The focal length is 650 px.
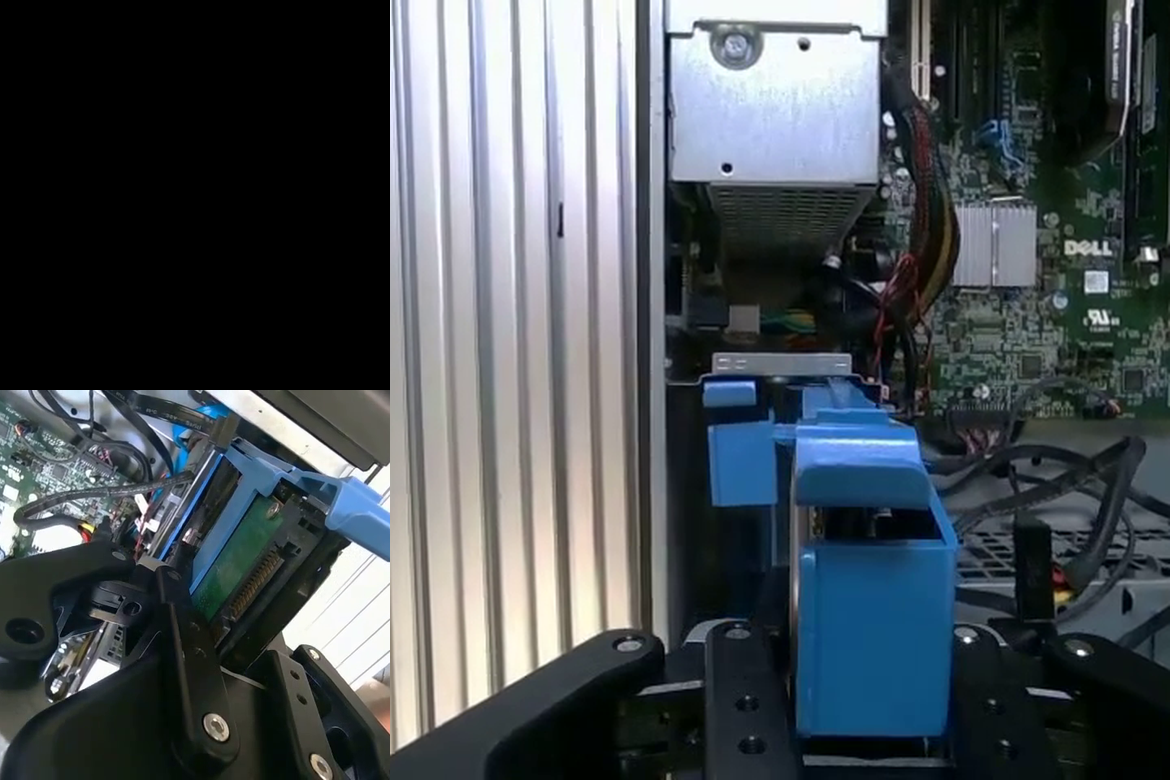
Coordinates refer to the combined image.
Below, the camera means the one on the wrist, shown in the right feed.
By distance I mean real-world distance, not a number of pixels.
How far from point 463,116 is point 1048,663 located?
1.221 feet

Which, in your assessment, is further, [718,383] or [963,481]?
[963,481]

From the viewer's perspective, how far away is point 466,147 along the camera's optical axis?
343 mm

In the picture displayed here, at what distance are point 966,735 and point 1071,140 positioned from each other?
0.983 feet

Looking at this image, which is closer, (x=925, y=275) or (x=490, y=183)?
(x=925, y=275)

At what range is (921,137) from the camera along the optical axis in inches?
10.65

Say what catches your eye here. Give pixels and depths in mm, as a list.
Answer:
- blue carrier (869, 569): 95 mm

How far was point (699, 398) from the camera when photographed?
8.15 inches

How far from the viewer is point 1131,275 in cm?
34.7

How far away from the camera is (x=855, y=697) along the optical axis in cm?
9.6

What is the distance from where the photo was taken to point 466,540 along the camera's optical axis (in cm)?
34.7

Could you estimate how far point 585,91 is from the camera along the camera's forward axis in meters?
0.347

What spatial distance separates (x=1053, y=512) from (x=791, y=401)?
223 mm

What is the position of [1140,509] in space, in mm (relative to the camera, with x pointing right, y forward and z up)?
(199, 352, -66)

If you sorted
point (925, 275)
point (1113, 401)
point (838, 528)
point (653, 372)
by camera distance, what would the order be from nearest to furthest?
point (838, 528) → point (653, 372) → point (925, 275) → point (1113, 401)

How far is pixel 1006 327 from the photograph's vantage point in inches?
13.58

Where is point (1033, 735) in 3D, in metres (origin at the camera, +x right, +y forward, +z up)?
(0.033, 0.082, -0.045)

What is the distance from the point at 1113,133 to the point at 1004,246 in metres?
0.075
